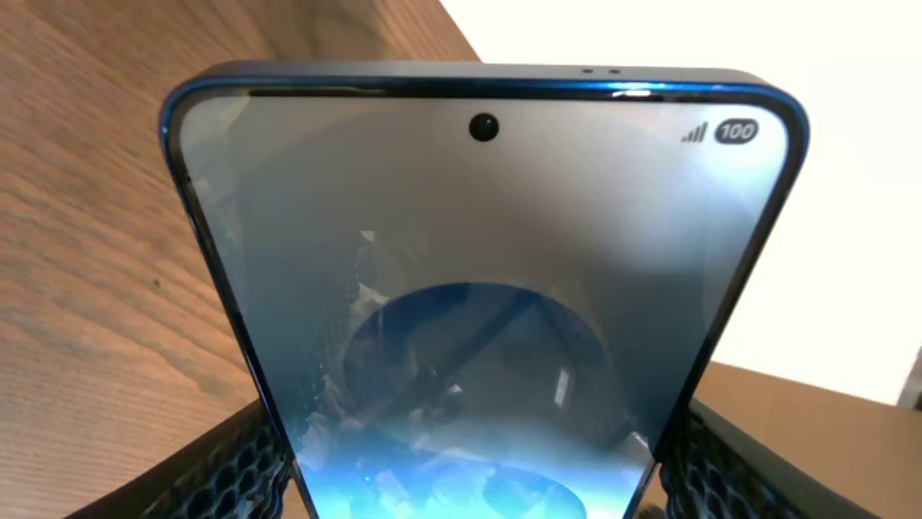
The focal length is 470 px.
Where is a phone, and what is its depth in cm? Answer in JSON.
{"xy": [481, 228], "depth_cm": 6.4}
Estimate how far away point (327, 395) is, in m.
0.082
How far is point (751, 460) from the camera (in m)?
0.065
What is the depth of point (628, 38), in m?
0.358
